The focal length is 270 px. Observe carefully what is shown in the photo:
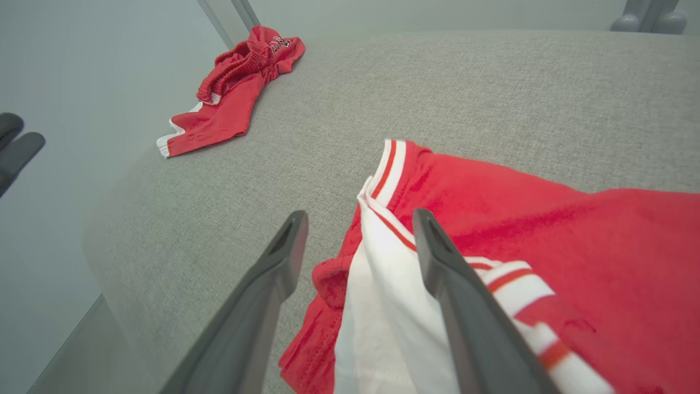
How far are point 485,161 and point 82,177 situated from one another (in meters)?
0.81

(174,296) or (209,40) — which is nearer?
(174,296)

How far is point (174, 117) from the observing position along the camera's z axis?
355 millimetres

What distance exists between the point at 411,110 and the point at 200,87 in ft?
0.91

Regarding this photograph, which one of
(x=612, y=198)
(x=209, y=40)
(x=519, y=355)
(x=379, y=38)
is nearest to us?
(x=519, y=355)

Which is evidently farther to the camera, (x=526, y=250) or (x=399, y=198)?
(x=399, y=198)

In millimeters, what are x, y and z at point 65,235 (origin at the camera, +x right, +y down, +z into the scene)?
(-645, 87, 581)

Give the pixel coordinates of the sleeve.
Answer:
(378, 306)

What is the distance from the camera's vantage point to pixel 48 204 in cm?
54.8

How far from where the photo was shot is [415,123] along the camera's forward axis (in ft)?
0.74

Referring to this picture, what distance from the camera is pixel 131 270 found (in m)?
0.27

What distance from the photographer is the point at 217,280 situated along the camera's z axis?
0.698 feet

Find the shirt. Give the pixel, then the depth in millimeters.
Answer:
[546, 219], 134 millimeters

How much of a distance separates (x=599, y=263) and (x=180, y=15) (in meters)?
0.96

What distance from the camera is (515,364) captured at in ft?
0.18

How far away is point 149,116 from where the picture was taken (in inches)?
26.88

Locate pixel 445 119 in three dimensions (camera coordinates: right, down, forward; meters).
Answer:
(0.077, -0.062, 0.218)

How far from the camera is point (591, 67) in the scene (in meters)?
0.20

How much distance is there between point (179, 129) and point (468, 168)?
36.6cm
